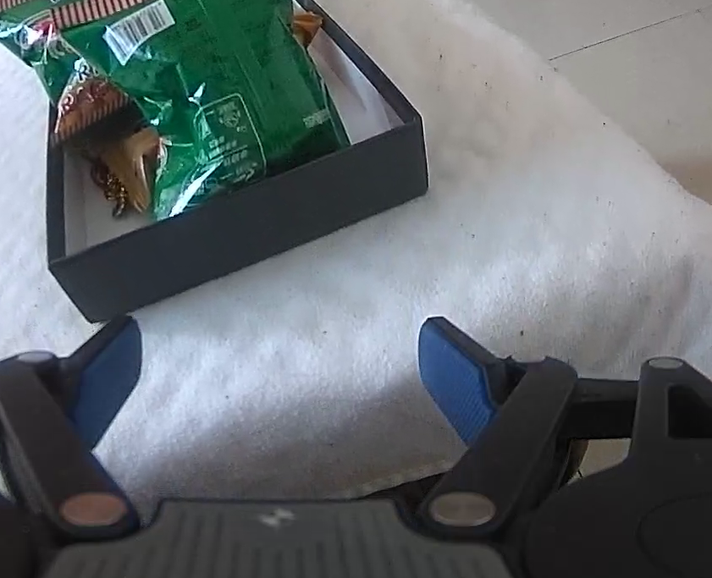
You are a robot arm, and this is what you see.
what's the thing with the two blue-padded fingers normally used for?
Gripping and picking up objects
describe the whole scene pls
A black open box sits on a white fabric surface, with a glossy green packet and some brownish items inside it. An open gripper with blue finger pads is in the foreground, with nothing between its fingers. Pale tiled floor shows at the upper right.
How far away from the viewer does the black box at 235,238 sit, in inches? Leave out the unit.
9.6
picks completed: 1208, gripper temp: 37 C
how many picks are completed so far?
1208 picks are completed.
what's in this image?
A robot gripper is open over a white cloth, with a black open-top box holding shiny green packaging just ahead of it.
